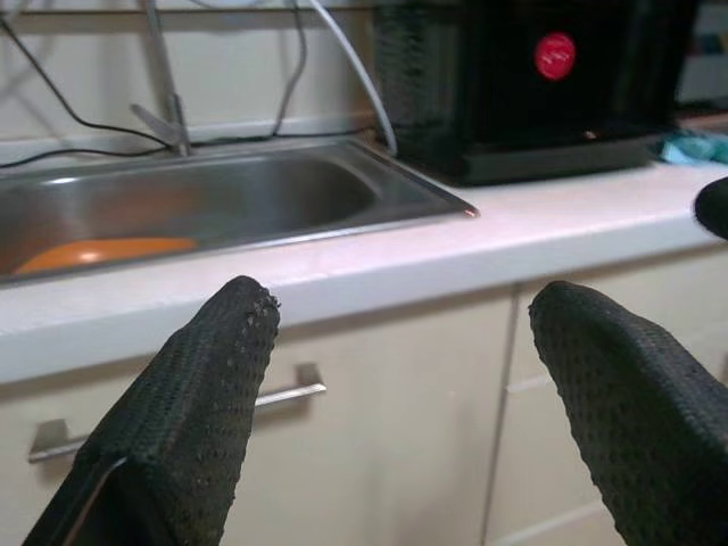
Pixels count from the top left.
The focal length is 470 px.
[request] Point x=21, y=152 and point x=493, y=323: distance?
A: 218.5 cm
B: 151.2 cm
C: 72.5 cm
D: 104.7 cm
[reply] C: 72.5 cm
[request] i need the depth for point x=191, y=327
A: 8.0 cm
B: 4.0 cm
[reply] A: 8.0 cm
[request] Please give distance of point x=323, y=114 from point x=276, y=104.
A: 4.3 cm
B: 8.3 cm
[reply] B: 8.3 cm
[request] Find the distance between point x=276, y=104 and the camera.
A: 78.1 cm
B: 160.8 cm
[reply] A: 78.1 cm
